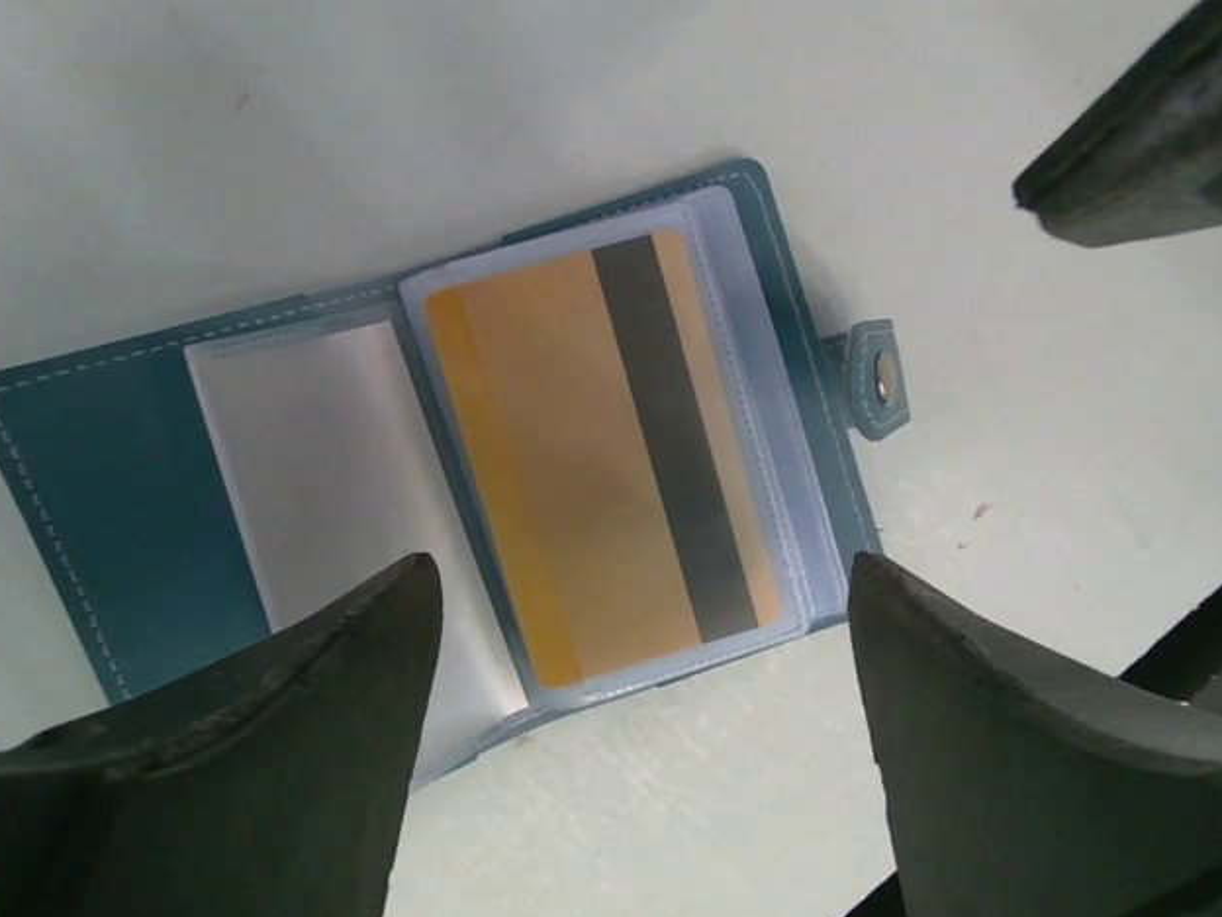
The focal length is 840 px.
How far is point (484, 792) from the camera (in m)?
0.194
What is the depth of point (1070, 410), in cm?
19.5
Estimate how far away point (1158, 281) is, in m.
0.194
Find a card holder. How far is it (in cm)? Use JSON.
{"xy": [194, 537], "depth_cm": 16.0}
